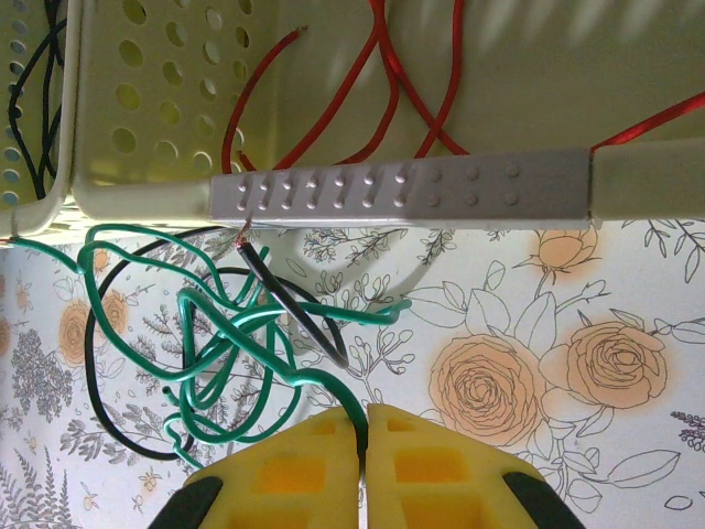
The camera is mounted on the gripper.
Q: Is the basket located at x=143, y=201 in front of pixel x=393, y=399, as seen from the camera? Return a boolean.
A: True
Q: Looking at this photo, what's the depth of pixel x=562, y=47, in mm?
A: The depth is 139mm.
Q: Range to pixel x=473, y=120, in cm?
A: Looks like 15.3cm.
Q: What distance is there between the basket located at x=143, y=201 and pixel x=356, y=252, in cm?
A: Straight line: 8.6cm.
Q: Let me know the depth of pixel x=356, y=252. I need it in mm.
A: Approximately 176mm.
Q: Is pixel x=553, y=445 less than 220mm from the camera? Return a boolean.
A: True
